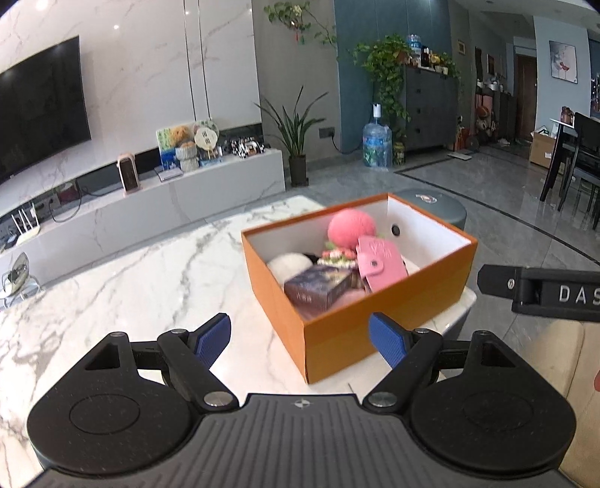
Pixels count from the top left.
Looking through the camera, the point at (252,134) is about 75.6 inches away.
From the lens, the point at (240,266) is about 21.3 inches away.
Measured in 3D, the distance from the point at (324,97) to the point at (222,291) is 85.6 inches.
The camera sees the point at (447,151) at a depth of 116.3 inches.
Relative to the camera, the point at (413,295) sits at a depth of 12.5 inches.
